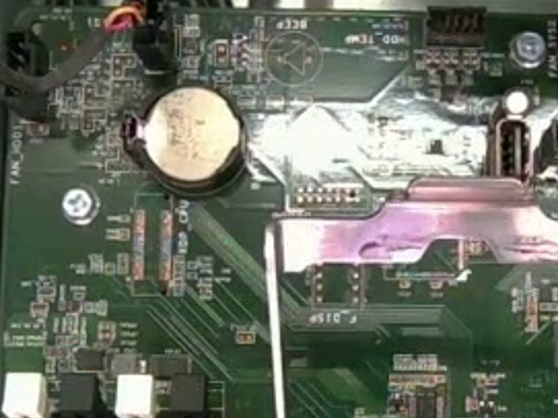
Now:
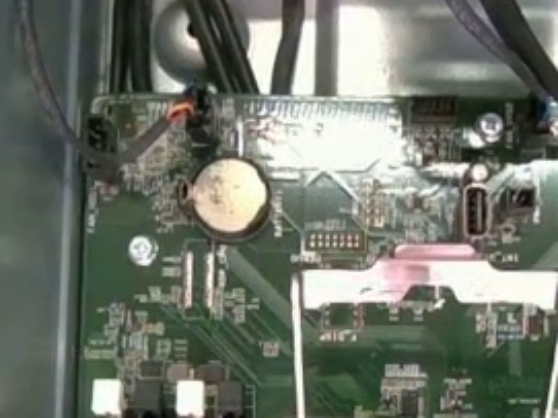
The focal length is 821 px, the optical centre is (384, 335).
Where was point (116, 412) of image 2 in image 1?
[36, 416]
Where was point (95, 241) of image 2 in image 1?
[19, 196]
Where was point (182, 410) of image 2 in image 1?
[124, 413]
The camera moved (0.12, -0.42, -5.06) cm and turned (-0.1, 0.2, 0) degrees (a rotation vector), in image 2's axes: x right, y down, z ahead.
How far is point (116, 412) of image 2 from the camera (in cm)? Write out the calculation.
Same point in image 1: (36, 416)
Lens distortion: small
Corrected for the turn = (36, 416) rotated by (0.1, -0.2, 0) degrees = (33, 415)
Disparity in x = 33 − 116 = -83 px
Pixels from centre = 33 − 384 = -351 px
Depth = (focal length × move right − pixels from centre × move ahead) ÷ disparity = (821 × 0.12 − (-351) × (-5.06)) ÷ (-83) = (98.52 − 1776.06) ÷ (-83) = -1677.54 ÷ (-83) = 20.2 cm
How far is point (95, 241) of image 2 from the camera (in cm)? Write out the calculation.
Same point in image 1: (19, 196)
Lens distortion: small
Corrected for the turn = (19, 196) rotated by (0.1, -0.2, 0) degrees = (15, 194)
Disparity in x = 15 − 95 = -80 px
Pixels from centre = 15 − 384 = -369 px
Depth = (focal length × move right − pixels from centre × move ahead) ÷ disparity = (821 × 0.12 − (-369) × (-5.06)) ÷ (-80) = (98.52 − 1867.14) ÷ (-80) = -1768.62 ÷ (-80) = 22.1 cm
